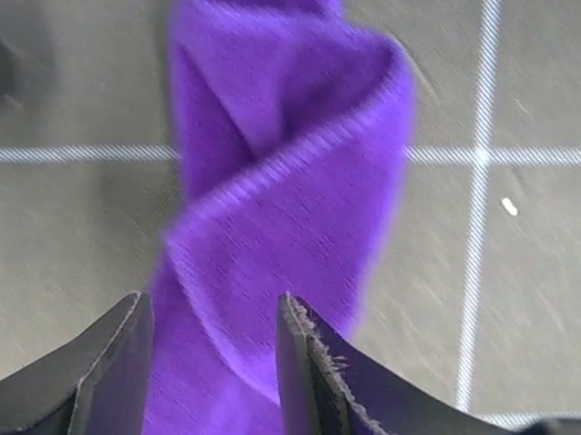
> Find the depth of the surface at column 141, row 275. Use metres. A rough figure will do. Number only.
0.23
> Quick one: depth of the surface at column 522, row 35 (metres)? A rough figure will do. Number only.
0.24
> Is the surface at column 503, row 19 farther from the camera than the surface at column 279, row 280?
Yes
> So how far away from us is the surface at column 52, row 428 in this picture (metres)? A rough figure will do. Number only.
0.06
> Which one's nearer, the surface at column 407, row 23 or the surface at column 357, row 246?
surface at column 357, row 246
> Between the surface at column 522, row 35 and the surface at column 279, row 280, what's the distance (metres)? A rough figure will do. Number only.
0.14
